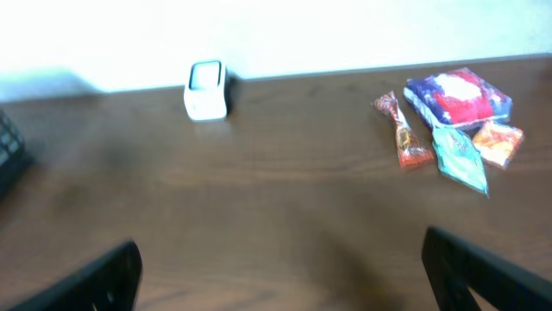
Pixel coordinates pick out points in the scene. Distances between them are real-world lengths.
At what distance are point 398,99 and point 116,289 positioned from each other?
1.984 ft

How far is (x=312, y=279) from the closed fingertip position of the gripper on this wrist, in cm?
28.8

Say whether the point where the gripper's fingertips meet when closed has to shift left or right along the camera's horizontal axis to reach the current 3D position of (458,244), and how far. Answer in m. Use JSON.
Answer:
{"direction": "right", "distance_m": 0.052}

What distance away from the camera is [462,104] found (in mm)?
464

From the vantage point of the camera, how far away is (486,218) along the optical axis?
376 mm

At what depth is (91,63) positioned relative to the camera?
0.698 m

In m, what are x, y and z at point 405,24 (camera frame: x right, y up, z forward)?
(0.284, 0.278, 0.595)

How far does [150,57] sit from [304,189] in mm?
509

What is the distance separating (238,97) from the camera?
66.3 centimetres

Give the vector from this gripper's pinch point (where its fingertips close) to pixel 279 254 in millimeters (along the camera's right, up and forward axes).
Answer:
(9, -101, 286)

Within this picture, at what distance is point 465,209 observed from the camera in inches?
15.33

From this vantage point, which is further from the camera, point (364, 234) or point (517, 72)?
point (517, 72)

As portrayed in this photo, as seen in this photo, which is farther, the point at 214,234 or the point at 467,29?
the point at 467,29

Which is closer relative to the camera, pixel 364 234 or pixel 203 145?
pixel 364 234

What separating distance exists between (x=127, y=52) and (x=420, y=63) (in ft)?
2.304

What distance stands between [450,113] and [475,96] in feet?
0.198

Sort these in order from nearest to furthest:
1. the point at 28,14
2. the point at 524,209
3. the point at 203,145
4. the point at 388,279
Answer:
the point at 388,279 < the point at 524,209 < the point at 203,145 < the point at 28,14

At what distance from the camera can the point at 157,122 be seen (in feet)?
2.092

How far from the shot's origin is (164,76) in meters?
0.717

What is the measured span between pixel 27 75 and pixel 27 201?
417 millimetres

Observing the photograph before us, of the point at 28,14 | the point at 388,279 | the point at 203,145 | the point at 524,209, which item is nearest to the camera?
the point at 388,279

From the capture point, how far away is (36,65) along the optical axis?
71.0 cm

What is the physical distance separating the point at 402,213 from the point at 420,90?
0.250 m

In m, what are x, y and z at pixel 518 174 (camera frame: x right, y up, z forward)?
(0.370, -0.031, 0.418)

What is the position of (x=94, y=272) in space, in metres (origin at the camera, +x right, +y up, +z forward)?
(-0.045, -0.030, 0.070)

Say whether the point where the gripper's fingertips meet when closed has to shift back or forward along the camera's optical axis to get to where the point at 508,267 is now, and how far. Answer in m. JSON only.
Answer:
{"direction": "back", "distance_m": 0.029}

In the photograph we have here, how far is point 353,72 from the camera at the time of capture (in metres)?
0.677
